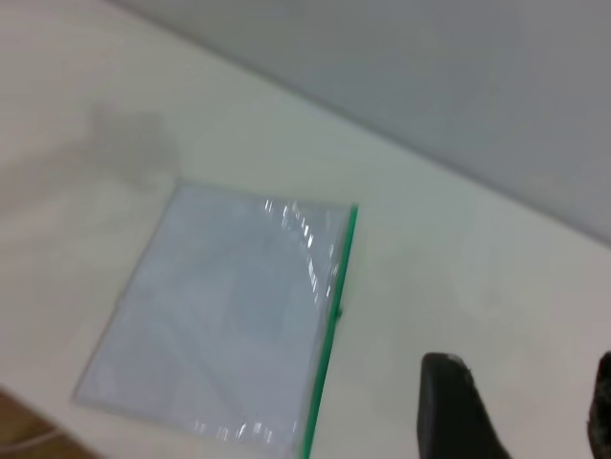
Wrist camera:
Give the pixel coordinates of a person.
Person not found
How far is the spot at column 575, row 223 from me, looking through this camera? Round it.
73 cm
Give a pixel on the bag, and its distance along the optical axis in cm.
column 229, row 316, 65 cm
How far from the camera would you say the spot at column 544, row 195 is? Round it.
72 cm
